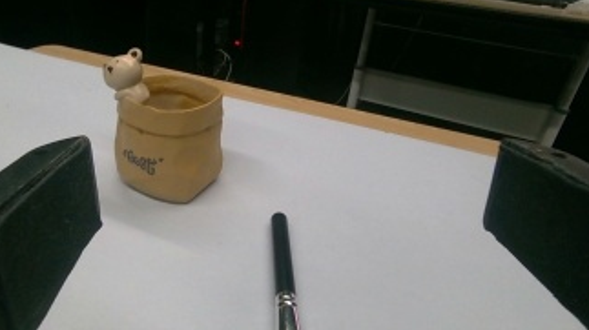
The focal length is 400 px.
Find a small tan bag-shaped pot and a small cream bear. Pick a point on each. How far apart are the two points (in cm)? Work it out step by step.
Small tan bag-shaped pot: pixel (168, 157), depth ≈ 27.7 cm
Small cream bear: pixel (123, 70), depth ≈ 27.0 cm
Gap in the image plane ≈ 6.7 cm
Depth gap = 27.7 − 27.0 = 0.7 cm
Straight-line distance = √(gap in the image plane² + depth gap²) = √(6.7² + 0.7²) = 6.7 cm
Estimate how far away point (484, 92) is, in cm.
153.4
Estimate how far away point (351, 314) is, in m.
0.220
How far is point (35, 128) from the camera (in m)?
0.390
